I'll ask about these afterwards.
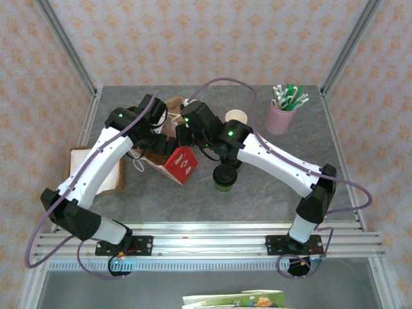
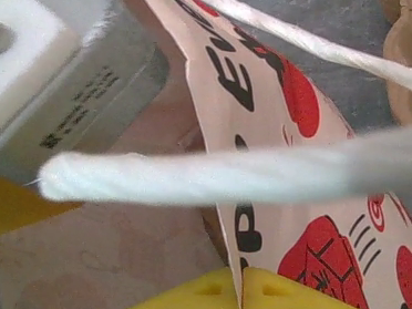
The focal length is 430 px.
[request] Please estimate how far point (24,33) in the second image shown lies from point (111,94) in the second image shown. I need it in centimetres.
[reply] 2.1 centimeters
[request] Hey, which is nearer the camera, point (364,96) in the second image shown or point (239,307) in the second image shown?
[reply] Point (239,307) in the second image shown
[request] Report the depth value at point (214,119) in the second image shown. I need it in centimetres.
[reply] 9.2 centimeters
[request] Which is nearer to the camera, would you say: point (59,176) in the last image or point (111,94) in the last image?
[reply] Point (59,176) in the last image
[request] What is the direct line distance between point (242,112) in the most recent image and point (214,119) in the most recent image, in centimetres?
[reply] 1.3 centimeters
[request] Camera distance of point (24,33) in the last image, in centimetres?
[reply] 7.8 centimeters
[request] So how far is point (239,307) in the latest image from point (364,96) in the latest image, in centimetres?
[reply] 35.2 centimeters
